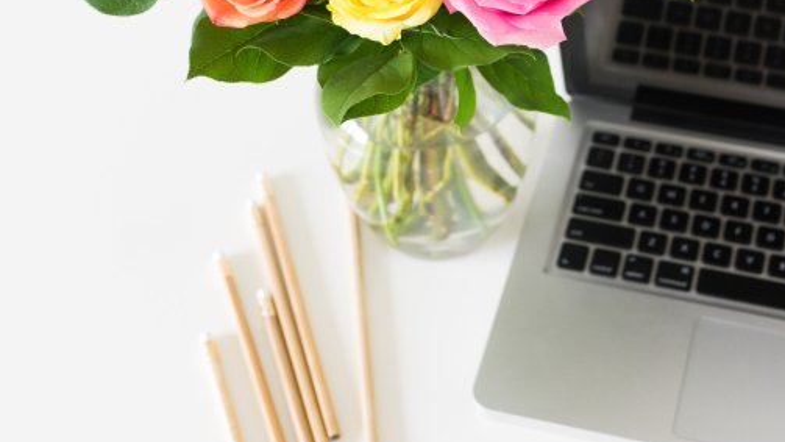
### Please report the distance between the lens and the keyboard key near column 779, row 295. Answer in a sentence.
It's about 115.6 centimeters away.

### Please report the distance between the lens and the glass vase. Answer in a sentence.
It's about 114.6 centimeters away.

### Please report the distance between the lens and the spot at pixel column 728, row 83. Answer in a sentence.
It's about 119.9 centimeters away.

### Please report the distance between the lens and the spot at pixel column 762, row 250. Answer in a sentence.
It's about 117.3 centimeters away.

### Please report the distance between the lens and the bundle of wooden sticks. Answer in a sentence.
It's about 111.9 centimeters away.

